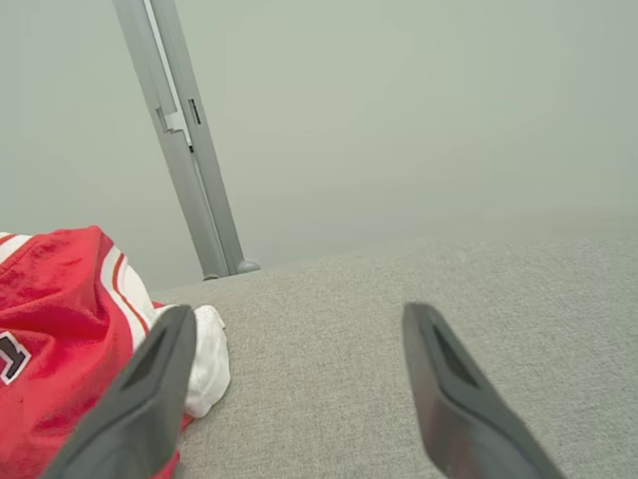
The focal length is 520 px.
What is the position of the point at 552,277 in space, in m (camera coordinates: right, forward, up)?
(0.173, 0.398, -0.029)

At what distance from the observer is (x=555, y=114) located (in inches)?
30.30

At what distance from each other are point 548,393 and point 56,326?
0.888 ft

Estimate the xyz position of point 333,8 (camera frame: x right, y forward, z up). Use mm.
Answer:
(18, 707, 300)

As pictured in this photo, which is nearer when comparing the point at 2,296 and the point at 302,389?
the point at 2,296

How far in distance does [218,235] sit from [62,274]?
0.523m

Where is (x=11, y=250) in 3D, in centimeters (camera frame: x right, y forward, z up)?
(-17.8, 28.8, -0.6)

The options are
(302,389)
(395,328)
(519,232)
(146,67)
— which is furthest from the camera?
(146,67)

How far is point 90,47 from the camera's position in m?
0.694

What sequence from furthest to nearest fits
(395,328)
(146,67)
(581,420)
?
(146,67), (395,328), (581,420)

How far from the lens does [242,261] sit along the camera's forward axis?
32.87 inches

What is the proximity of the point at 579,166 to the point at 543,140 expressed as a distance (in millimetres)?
71

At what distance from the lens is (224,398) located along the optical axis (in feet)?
1.055

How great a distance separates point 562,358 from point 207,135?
0.585 m

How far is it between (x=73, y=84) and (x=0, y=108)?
11.4cm

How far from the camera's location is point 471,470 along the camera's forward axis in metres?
0.074

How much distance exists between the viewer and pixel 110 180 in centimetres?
76.1

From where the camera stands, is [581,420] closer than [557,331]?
Yes

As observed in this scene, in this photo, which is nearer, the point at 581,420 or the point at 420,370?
the point at 420,370

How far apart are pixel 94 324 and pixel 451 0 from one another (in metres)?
0.633

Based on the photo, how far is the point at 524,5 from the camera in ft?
2.350

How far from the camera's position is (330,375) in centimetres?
32.6

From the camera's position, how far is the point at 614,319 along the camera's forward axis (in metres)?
0.340
